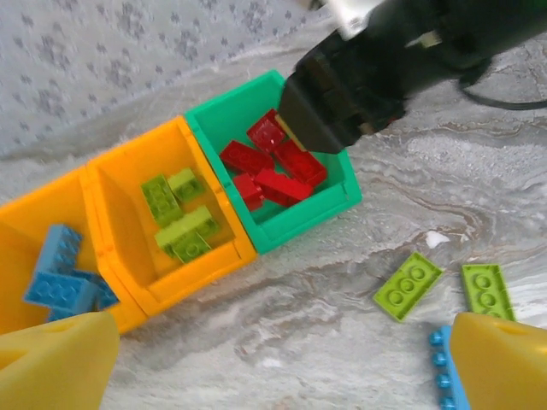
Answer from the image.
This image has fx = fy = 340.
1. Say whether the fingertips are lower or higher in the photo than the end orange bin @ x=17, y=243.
Lower.
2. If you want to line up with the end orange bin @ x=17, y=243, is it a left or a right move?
Left.
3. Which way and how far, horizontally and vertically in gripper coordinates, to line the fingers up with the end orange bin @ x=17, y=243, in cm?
Left: 29.2 cm and down: 12.5 cm.
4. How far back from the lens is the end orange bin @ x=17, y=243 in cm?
36.7 cm.
